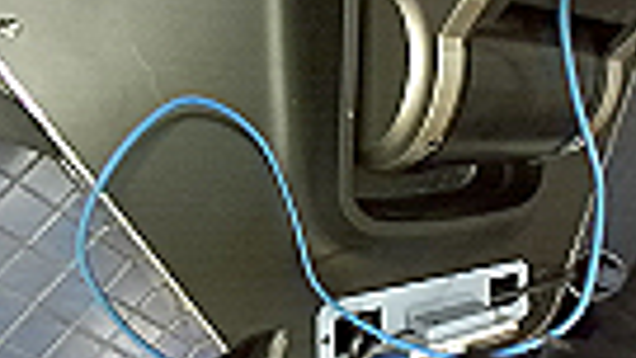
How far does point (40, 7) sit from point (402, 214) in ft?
0.84

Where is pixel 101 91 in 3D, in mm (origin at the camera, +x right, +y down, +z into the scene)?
(-118, -47, 233)

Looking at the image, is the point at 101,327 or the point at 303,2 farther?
the point at 101,327

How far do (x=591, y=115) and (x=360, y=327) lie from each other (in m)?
0.22

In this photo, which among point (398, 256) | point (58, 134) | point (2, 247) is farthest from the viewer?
point (2, 247)

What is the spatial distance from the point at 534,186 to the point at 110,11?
1.113ft

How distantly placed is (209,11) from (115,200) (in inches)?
4.90

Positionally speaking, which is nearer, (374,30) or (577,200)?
(374,30)

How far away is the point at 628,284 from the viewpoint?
858 millimetres

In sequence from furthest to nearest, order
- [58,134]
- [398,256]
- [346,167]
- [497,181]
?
1. [497,181]
2. [398,256]
3. [346,167]
4. [58,134]

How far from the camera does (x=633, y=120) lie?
3.484ft

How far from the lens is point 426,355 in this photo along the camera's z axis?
0.30 meters

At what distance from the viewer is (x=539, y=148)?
292 millimetres

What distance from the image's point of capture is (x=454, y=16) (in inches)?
8.54

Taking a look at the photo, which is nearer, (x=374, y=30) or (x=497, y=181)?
(x=374, y=30)

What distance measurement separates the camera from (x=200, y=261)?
10.18 inches

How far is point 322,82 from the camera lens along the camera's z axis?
10.48 inches

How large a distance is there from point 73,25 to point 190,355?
51.0cm

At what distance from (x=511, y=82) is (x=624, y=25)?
124 mm

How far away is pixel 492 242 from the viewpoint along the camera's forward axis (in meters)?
0.37

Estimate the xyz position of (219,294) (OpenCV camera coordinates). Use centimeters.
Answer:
(-6.2, 7.3, 26.6)

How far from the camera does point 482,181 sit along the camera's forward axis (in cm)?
39.7

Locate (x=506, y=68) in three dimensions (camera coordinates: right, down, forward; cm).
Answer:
(10.9, -6.4, 24.3)
